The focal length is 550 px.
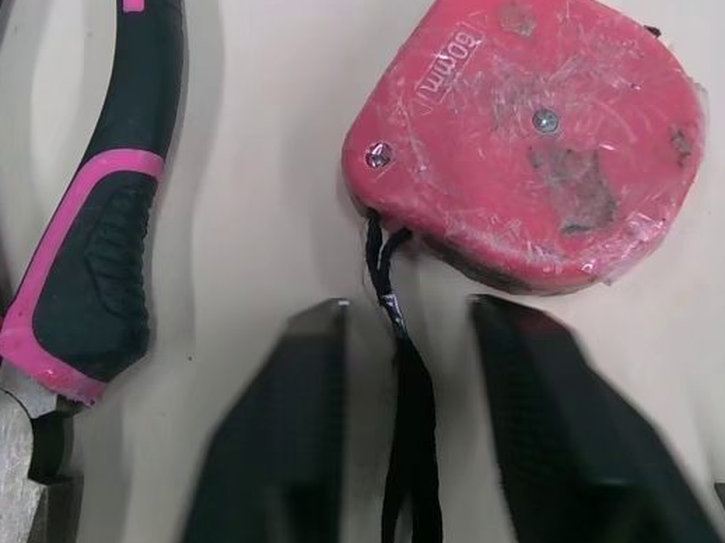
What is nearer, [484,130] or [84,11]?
[484,130]

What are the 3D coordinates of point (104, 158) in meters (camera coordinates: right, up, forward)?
(-0.047, 0.021, 0.100)

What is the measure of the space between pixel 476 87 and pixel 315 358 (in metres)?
0.059

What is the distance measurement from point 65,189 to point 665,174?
0.115 m

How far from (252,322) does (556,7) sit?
84 mm

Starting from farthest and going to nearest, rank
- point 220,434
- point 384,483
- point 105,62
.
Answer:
point 105,62 > point 384,483 > point 220,434

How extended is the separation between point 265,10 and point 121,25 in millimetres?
32

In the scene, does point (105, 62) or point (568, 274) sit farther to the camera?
point (105, 62)

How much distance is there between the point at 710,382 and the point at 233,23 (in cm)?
12.3

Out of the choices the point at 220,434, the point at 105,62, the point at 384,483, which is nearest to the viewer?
the point at 220,434

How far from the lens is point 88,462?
9.6 cm

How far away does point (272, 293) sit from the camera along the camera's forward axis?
10.5 cm

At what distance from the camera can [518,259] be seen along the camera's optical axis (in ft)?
0.310

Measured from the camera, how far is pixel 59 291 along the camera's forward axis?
0.091 m

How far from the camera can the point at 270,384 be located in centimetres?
7.2

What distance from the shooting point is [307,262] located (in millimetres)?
107

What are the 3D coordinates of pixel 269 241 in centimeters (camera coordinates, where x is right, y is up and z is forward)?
(-1.8, 0.6, 10.8)

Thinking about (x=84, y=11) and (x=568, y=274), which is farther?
(x=84, y=11)

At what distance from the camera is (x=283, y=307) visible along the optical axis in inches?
4.11

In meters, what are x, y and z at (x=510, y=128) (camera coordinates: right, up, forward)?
(0.027, 0.026, 0.099)

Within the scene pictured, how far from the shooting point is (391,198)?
0.319 ft

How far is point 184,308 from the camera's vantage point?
0.341 ft

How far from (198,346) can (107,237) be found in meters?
0.025
